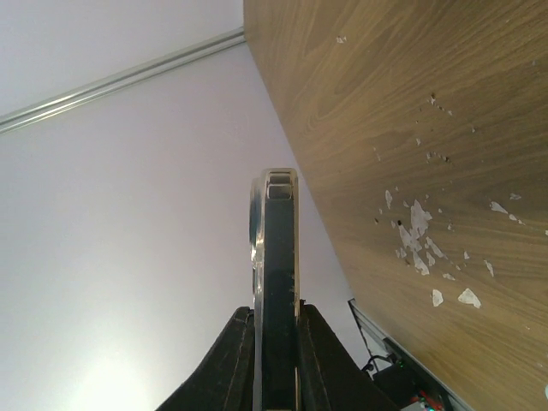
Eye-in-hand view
Hey, which is nearer the camera, the spot at pixel 92,182 or the spot at pixel 290,255?
Answer:
spot at pixel 290,255
Say whether the spot at pixel 450,306 sits closer to the lens than the spot at pixel 122,124 does.
Answer:
Yes.
How long would a straight line from the spot at pixel 418,384 to the spot at pixel 290,255 be (centimeters)? Number only.
Answer:
56.7
